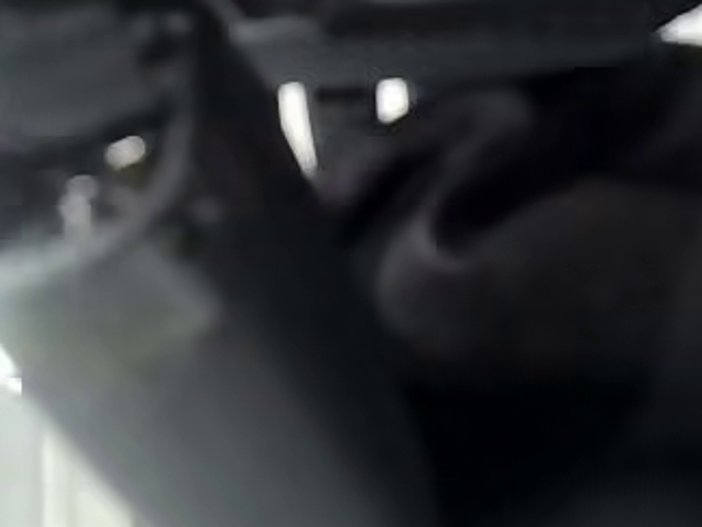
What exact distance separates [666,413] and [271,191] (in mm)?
58

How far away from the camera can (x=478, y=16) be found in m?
0.068

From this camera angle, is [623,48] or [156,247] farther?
[623,48]

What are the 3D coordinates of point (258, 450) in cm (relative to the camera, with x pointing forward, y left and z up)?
(7.0, 0.9, -1.8)

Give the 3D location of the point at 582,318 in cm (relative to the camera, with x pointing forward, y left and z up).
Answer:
(8.4, -3.0, -0.7)

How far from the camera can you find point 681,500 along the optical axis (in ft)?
0.259

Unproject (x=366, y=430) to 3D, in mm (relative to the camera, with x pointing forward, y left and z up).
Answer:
(73, -2, -18)

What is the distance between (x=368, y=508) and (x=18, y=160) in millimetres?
50

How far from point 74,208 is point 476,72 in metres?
0.055

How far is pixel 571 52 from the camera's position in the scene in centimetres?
8.5

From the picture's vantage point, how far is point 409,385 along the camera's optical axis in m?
0.085

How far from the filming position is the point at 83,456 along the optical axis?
2.80 inches

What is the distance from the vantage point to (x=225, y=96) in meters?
0.060

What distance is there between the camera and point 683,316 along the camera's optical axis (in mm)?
82

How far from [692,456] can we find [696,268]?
0.024m

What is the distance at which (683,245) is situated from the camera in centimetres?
8.4

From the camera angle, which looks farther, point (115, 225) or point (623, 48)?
point (623, 48)

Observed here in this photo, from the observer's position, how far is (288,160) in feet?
0.216

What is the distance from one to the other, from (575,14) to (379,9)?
24 mm
